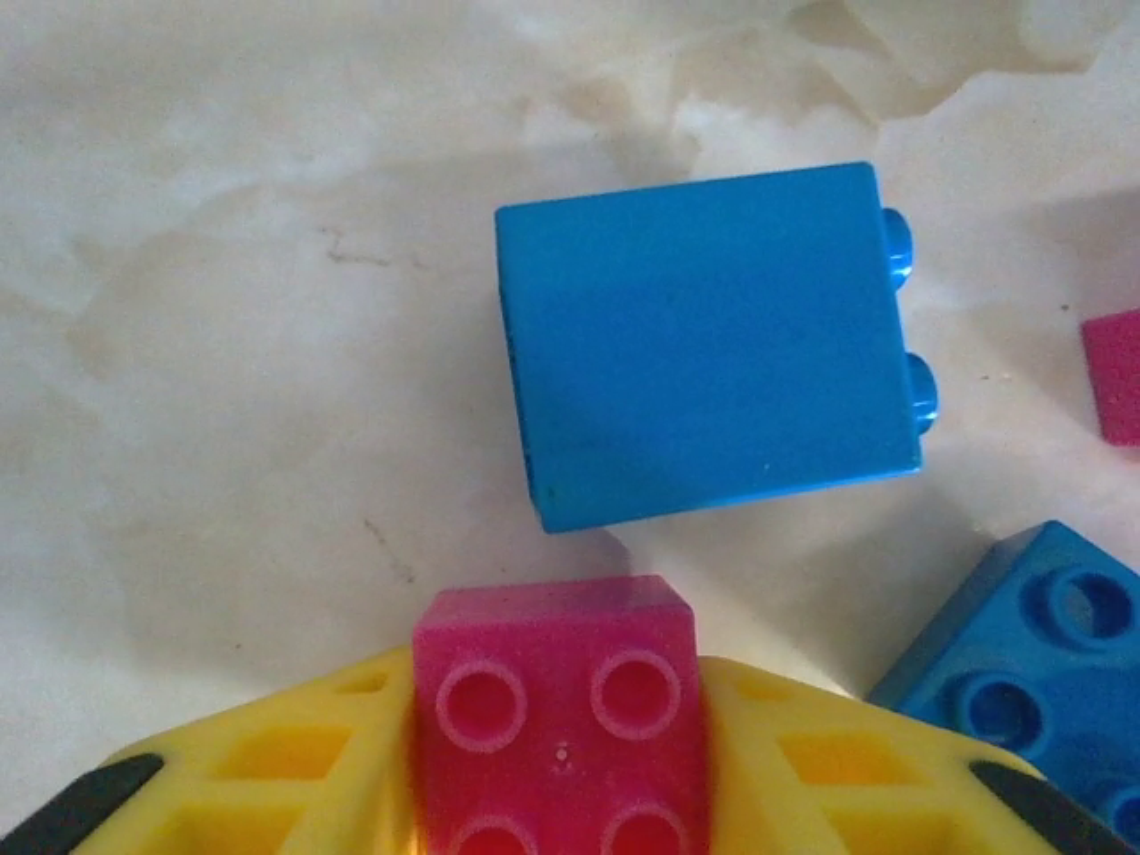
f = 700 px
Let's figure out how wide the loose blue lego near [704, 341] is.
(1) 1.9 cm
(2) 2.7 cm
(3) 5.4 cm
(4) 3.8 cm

(4)

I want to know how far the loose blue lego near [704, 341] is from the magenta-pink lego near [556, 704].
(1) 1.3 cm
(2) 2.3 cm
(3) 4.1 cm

(3)

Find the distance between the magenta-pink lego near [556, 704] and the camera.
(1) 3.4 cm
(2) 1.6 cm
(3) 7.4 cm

(3)

